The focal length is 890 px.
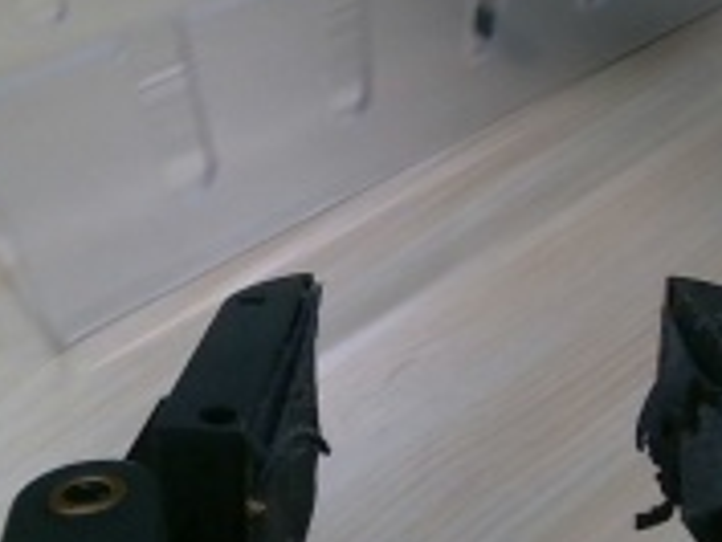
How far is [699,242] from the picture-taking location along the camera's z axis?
214 mm

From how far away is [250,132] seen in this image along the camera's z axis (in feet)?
0.60

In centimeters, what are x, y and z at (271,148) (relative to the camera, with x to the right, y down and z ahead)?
(-1.9, -2.6, 19.0)

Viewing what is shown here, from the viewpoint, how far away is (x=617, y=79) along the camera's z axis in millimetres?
252

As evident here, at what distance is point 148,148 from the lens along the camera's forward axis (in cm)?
16.9

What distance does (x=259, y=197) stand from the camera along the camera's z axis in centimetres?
19.7

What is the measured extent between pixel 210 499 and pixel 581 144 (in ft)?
0.60

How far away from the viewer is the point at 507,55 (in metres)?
0.22

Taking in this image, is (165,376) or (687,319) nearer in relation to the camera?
(687,319)

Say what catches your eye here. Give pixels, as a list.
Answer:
- clear rack (250, 103)

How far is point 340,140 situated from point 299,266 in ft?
0.10

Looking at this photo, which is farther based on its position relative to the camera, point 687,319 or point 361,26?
point 361,26

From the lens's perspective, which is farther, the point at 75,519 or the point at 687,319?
the point at 687,319

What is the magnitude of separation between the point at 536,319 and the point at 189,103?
88mm

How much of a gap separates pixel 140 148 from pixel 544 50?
11.2 centimetres

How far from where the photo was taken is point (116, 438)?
17.7 cm

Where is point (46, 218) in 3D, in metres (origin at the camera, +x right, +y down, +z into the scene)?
(-0.057, -0.010, 0.166)

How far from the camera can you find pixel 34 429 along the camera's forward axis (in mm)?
178
